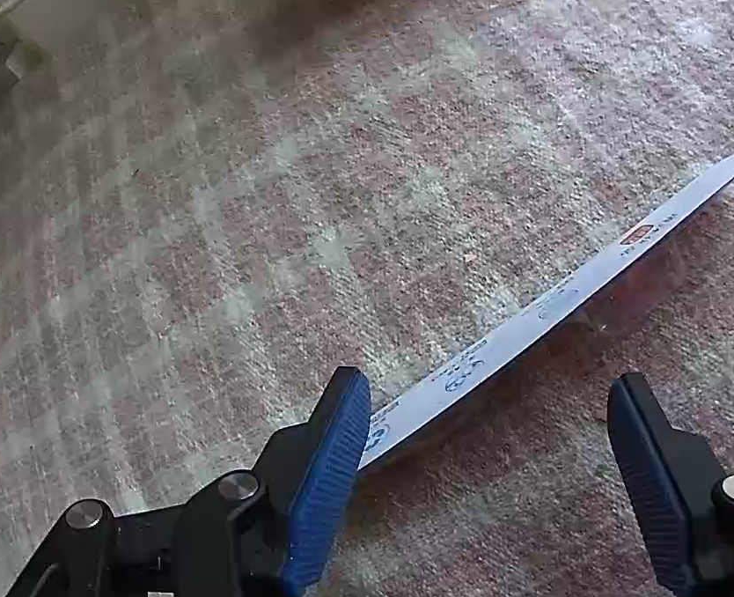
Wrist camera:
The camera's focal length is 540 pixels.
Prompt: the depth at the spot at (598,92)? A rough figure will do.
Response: Around 17 centimeters.

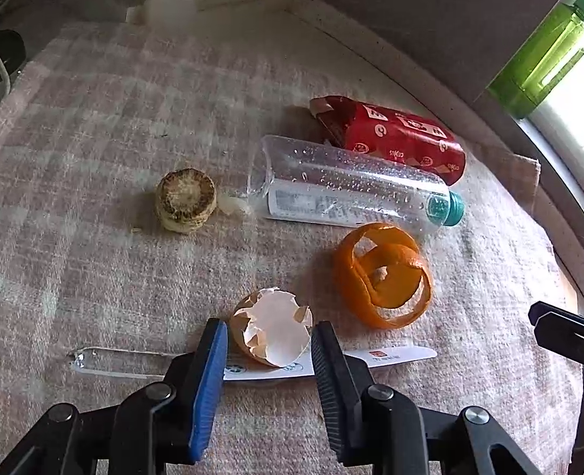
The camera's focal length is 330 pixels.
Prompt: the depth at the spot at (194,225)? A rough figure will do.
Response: Around 19 centimeters.

